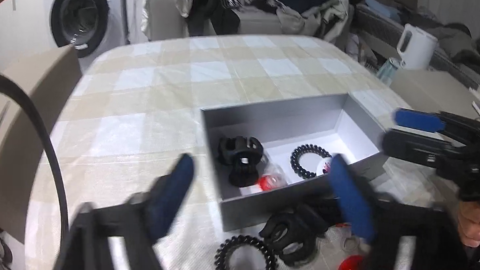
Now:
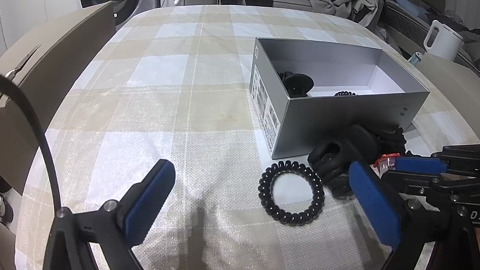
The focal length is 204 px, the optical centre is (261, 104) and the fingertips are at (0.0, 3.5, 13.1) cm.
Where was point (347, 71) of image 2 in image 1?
[309, 119]
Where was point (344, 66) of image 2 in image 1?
[306, 115]
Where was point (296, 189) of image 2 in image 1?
[249, 260]
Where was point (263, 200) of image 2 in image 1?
out of view
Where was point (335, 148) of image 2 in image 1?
[285, 227]
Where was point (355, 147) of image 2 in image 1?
[304, 223]
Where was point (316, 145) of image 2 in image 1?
[267, 220]
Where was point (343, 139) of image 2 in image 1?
[294, 216]
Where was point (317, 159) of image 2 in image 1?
[268, 234]
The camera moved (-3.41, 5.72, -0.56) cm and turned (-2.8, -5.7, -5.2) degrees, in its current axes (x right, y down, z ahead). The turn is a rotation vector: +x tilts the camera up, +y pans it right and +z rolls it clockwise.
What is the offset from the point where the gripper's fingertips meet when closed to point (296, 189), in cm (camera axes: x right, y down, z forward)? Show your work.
Same point in image 1: (249, 260)
Lens distortion: too large to triangulate
Depth ~ 14.7 cm
Right of the camera ~ 2.7 cm
Down from the camera ~ 6.6 cm
Offset = (right, down, depth) - fingertips = (2.7, 6.6, 14.7) - (0.0, 3.5, 13.1) = (2.7, 3.1, 1.6) cm
Between the fingers? no
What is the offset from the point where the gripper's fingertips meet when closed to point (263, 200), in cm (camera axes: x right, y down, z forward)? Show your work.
Same point in image 1: out of view, so can't triangulate
Depth ~ 13.2 cm
Right of the camera ~ 0.1 cm
Down from the camera ~ 6.7 cm
Offset = (right, down, depth) - fingertips = (0.1, 6.7, 13.2) - (0.0, 3.5, 13.1) = (0.1, 3.2, 0.1) cm
Between the fingers? no
